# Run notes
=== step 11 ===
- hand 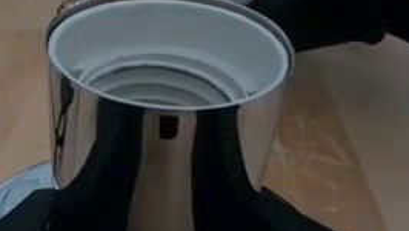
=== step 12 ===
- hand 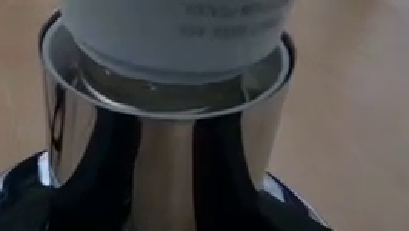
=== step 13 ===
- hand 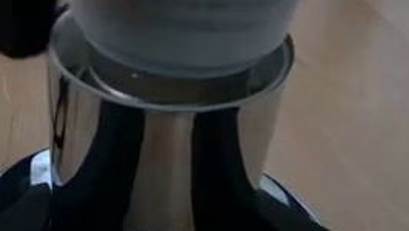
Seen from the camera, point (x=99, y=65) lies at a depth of 7cm.
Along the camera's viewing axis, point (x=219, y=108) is 7cm out.
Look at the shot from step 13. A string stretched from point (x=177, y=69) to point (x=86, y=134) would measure 2cm.
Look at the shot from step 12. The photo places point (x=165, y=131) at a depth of 7cm.
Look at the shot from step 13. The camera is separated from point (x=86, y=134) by 8cm.
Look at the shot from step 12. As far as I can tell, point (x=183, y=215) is 8cm from the camera.
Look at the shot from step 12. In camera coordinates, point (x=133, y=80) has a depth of 7cm.
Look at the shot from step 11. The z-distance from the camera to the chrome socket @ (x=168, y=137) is 7cm.
